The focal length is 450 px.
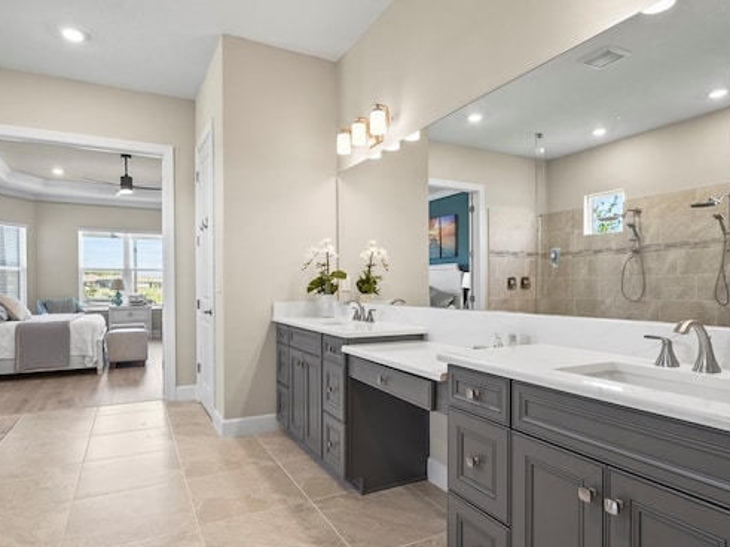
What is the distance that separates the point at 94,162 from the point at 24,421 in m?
4.09

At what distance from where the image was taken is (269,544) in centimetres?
189

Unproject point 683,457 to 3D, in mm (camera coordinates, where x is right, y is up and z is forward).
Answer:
(651, -378, 950)

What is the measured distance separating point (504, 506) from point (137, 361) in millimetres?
5869

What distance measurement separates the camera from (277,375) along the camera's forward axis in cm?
335

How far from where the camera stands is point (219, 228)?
332 centimetres

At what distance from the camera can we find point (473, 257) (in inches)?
93.0

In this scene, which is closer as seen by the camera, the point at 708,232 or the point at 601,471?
the point at 601,471

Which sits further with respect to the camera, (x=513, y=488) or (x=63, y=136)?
(x=63, y=136)

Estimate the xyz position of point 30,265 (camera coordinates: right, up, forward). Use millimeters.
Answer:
(-5948, 144, 7780)

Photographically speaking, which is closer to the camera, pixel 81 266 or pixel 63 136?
pixel 63 136

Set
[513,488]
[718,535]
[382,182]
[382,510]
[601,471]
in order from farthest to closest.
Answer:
[382,182] → [382,510] → [513,488] → [601,471] → [718,535]

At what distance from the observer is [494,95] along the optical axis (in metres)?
2.17

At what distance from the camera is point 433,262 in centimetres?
265

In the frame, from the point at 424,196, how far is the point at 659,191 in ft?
4.31

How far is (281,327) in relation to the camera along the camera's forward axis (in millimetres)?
3231

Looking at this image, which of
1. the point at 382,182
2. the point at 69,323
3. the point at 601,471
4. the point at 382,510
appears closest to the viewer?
the point at 601,471

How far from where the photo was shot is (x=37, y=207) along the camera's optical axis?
7963mm

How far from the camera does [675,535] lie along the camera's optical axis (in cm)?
96

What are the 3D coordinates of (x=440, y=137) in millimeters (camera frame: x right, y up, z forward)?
(415, 751, 2531)

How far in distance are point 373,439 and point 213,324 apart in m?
1.77

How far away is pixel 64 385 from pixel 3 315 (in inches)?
52.3

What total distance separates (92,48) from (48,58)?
0.46 meters
